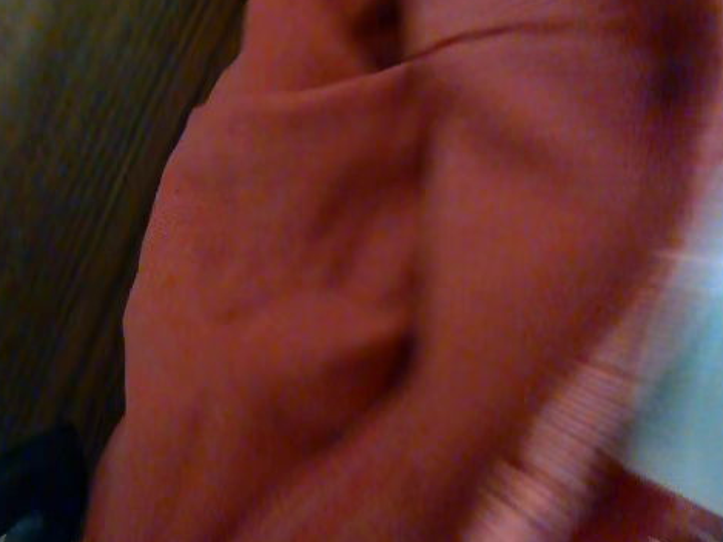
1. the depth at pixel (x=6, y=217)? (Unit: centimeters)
It's 7.7 cm away.
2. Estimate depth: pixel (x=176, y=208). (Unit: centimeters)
I'd estimate 8.5 cm.
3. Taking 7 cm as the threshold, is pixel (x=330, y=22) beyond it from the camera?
yes
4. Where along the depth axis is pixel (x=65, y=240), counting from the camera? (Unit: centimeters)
It's about 8.3 cm away.
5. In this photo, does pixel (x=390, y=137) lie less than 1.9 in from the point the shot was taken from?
no
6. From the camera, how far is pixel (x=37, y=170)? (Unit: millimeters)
Maybe 78 mm.
